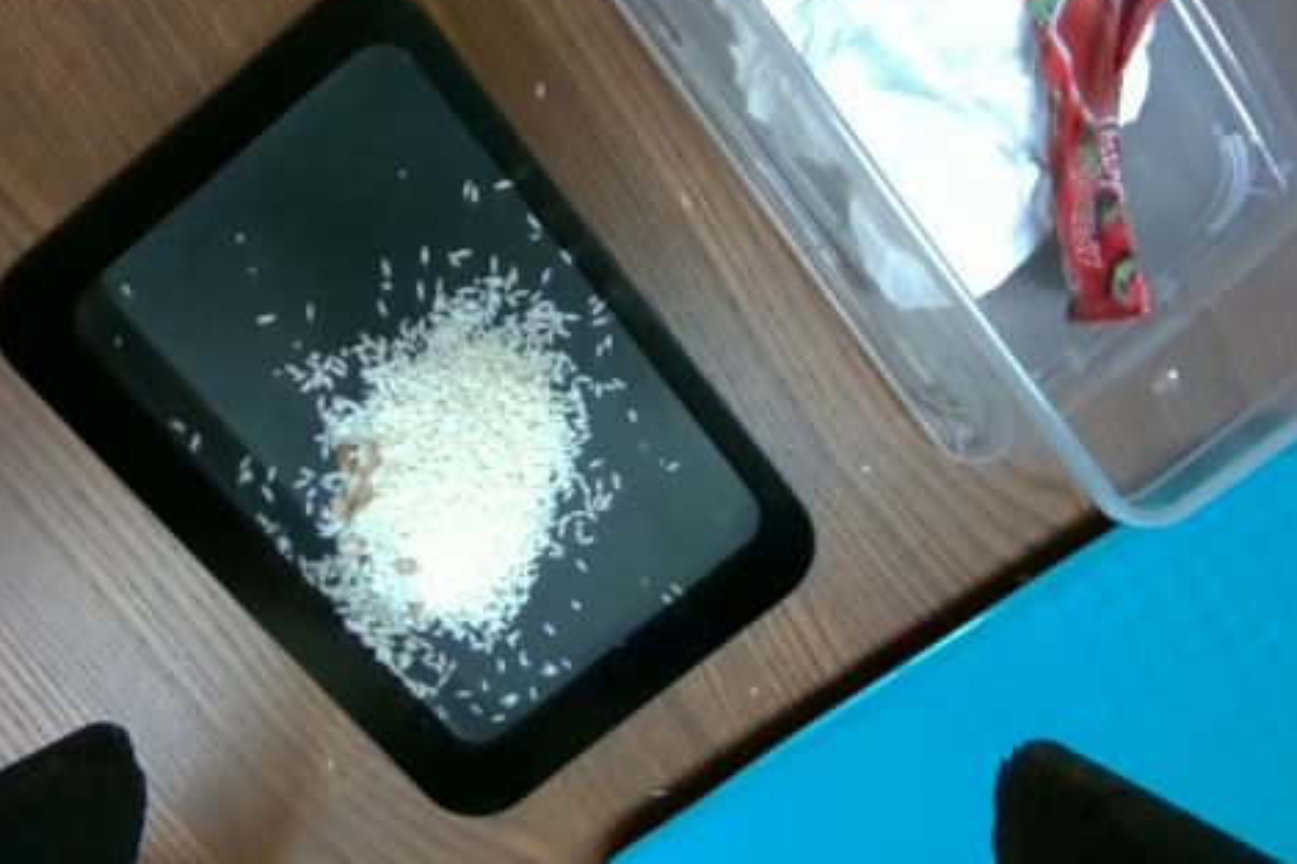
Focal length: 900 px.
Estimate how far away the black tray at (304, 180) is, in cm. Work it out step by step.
Physical size ~ 29.5 cm
Edge pixels: (171, 134), (650, 693)
Apparent size = sqrt((650 - 171)**2 + (693 - 134)**2) = 736 px
Depth = focal length * physical size / apparent size = 900 * 29.5 / 736 = 36.1 cm
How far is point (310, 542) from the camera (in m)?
0.371
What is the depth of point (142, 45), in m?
0.327
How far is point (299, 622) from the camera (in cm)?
37.6
